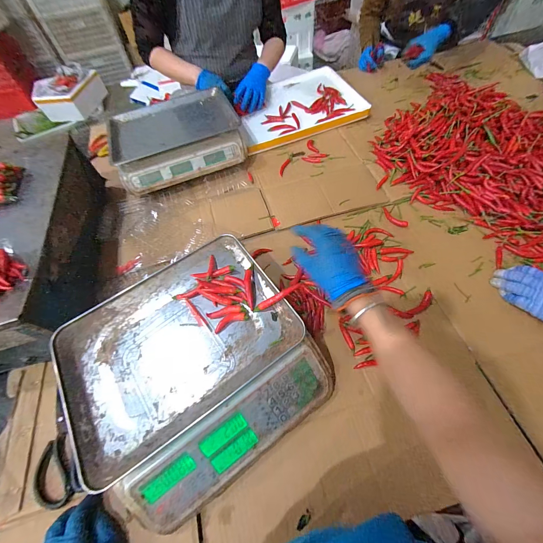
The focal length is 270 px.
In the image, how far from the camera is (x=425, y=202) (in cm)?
64.5

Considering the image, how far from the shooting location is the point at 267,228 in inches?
24.82

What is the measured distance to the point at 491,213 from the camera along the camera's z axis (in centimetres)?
59.6

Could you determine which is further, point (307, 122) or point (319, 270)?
point (307, 122)

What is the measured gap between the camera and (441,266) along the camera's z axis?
0.568 meters

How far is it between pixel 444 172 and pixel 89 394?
2.653 ft

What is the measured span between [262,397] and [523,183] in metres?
0.734

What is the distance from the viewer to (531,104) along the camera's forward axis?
0.832 metres

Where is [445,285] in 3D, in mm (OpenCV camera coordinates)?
(347, 25, 543)

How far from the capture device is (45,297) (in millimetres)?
449

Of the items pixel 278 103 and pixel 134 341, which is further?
pixel 278 103

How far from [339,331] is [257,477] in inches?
10.35

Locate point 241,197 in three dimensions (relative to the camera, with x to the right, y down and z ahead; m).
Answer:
(-0.078, -0.191, 0.682)

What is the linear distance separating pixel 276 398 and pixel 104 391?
24.5 cm

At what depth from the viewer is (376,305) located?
1.176 ft

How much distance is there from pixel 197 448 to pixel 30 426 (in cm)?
31.4

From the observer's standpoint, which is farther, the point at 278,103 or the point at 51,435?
the point at 278,103

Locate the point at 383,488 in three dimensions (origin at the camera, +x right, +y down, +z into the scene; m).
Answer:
(0.160, 0.310, 0.407)

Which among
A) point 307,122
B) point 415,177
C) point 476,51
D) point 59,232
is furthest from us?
point 476,51

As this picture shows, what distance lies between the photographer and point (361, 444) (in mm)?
435

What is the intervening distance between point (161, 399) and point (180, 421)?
0.143 ft

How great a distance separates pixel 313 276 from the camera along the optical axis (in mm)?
402

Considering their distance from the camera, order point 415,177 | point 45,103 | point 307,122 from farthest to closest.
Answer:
point 45,103, point 307,122, point 415,177
